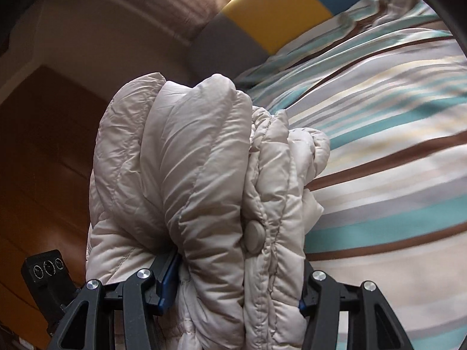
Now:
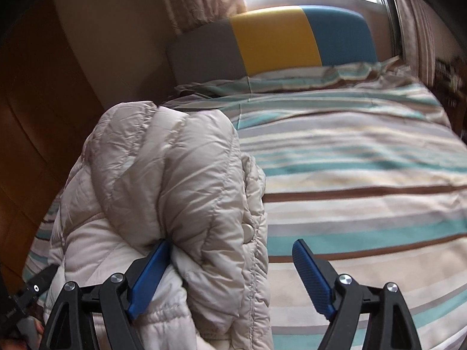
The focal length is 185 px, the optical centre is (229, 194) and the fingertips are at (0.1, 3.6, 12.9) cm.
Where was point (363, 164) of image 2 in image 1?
[400, 117]
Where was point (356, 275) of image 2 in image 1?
[392, 273]
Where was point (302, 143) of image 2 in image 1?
[331, 113]
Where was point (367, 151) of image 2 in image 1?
[400, 99]
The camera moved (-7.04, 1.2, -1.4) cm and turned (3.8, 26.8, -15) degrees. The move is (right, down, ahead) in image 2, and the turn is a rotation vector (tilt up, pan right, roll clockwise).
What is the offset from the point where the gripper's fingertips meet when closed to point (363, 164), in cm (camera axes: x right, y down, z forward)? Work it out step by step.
Same point in image 1: (400, 117)
Lens distortion: too large to triangulate
Depth ~ 22.1 cm
Right of the camera ~ 20.1 cm
Down from the camera ~ -4.5 cm
Offset = (right, down, depth) - fingertips = (20.1, -4.5, 22.1) - (0.1, 3.6, 12.9) = (20.0, -8.1, 9.2) cm
Would closing now pinch that exact spot? no
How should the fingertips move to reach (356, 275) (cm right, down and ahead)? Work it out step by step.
Same point in image 1: (392, 273)
Lens distortion: noticeable, but triangulation still works here
With the camera's turn undone = (392, 273) rotated by (-3.8, -26.8, 15) degrees = (260, 292)
Shift in x = 260 - 356 = -96 px
Pixels from centre = 260 - 229 = 31 px
Depth = (focal length * move right - pixels from centre * move ahead) / shift = (185 * (-7.04) - 31 * (-1.4)) / (-96) = (-1302.4 - (-43.4)) / (-96) = -1259 / (-96) = 13.1 cm
Right of the camera ~ 12.0 cm
Down from the camera ~ 7.6 cm
Offset = (right, down, depth) - fingertips = (12.0, 7.6, 13.1) - (0.1, 3.6, 12.9) = (11.9, 4.0, 0.2) cm
Would closing now pinch that exact spot? no
